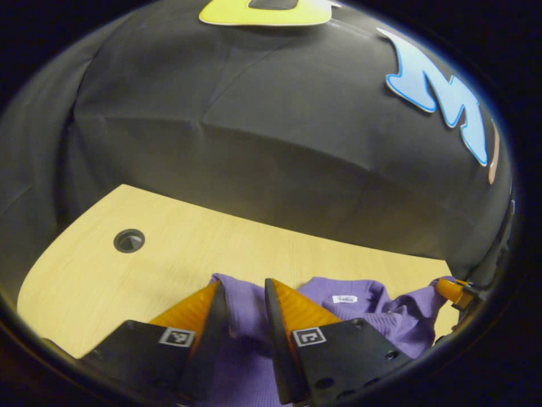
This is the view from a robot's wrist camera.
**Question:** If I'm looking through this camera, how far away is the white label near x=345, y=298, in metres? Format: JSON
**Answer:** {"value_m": 0.243}

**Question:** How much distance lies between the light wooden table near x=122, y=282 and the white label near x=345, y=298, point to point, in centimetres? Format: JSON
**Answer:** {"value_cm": 34.6}

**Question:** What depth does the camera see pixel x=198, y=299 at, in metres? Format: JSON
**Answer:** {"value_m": 0.101}

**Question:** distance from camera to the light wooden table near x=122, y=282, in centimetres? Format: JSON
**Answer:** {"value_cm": 16.6}

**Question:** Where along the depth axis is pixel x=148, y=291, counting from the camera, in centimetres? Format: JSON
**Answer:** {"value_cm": 17.6}

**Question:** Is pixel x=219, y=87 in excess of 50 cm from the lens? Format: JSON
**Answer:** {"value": false}

